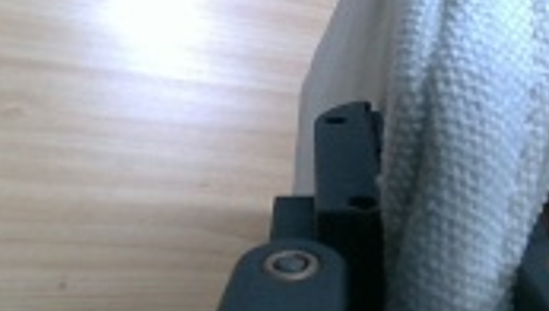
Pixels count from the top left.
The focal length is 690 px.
Input: Estimate the distance between the camera and the point at (464, 293).
Output: 77 mm
Input: which is nearer, the point at (195, 255) or the point at (337, 284)
Output: the point at (337, 284)
Input: I want to know how far the point at (30, 58) is from the camera.
Output: 333 mm
Input: What's the camera depth reading for the point at (309, 1)?
Output: 476 mm
Input: Could you estimate how far the point at (198, 46) is from the camera?
Output: 388 mm
